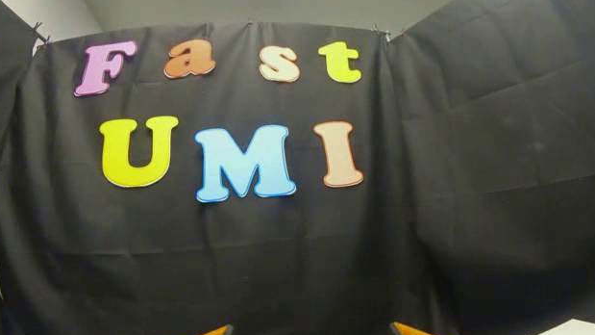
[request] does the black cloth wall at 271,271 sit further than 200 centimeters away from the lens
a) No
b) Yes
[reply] a
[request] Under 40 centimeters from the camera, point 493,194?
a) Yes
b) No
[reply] b
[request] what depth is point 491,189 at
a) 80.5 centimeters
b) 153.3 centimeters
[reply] a
